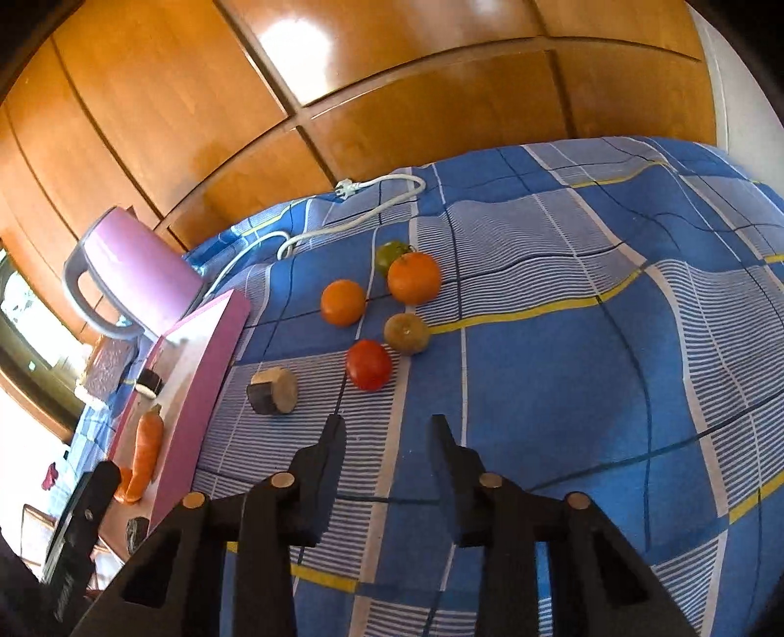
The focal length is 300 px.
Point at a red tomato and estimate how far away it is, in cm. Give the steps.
Location: (369, 365)
Edge pixels: (355, 342), (382, 388)
Size in pixels = √((382 − 355)² + (388 − 342)²) = 53 px
Physical size ≈ 3.1 cm
Distance = focal length × physical size / size in pixels = 300 × 3.1 / 53 = 17.5 cm
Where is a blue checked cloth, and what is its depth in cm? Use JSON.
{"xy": [564, 368], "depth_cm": 13.9}
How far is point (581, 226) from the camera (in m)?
0.198
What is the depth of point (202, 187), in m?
0.437
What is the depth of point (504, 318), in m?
0.178
